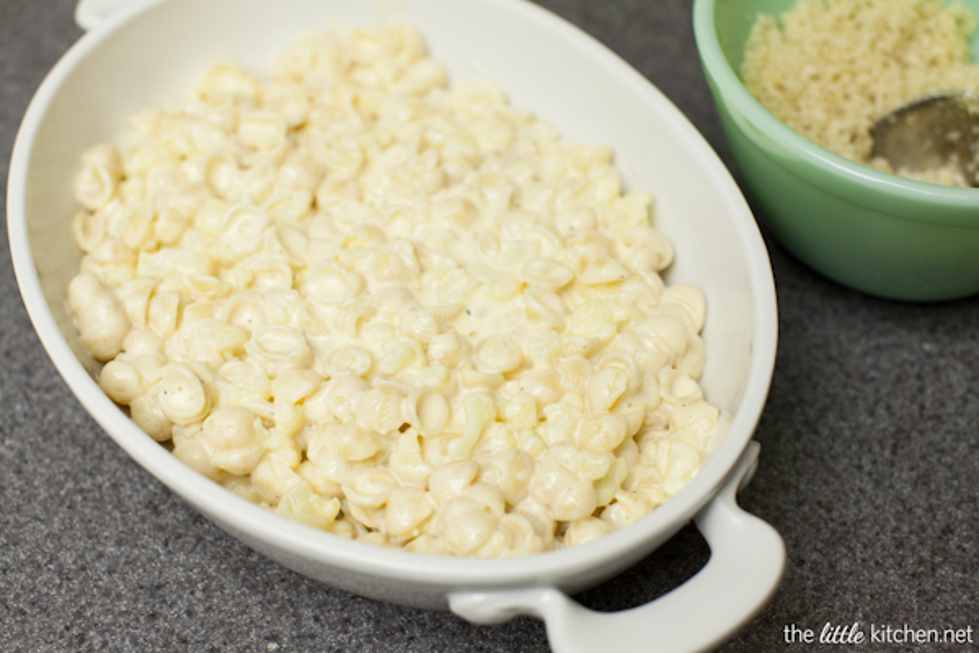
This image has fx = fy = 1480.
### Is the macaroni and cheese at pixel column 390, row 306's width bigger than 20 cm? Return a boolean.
False

